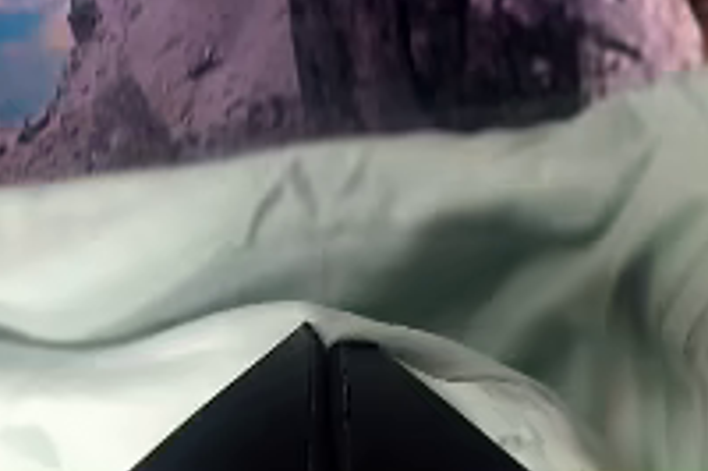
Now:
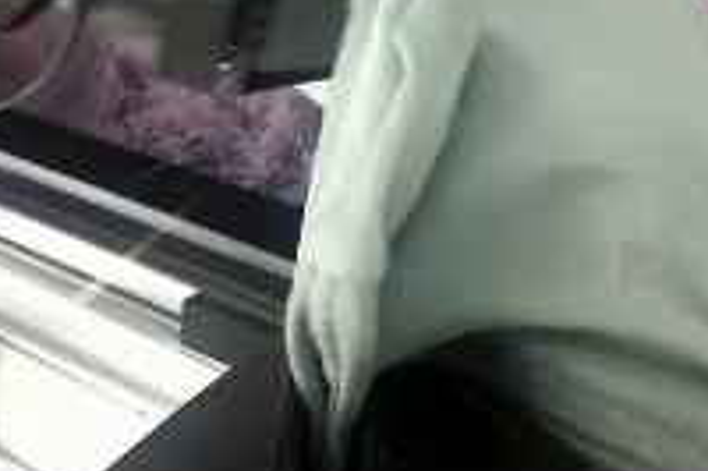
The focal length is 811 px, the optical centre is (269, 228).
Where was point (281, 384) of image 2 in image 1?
on the gripper
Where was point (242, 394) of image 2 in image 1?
on the gripper
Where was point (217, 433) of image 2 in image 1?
on the gripper
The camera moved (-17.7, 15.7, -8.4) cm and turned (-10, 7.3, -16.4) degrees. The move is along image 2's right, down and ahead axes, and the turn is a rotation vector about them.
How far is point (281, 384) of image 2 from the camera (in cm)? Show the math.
Same point in image 1: it moves with the camera, so can't triangulate
Depth ≈ 12.8 cm
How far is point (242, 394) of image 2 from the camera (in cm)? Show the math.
Same point in image 1: it moves with the camera, so can't triangulate
Depth ≈ 12.6 cm
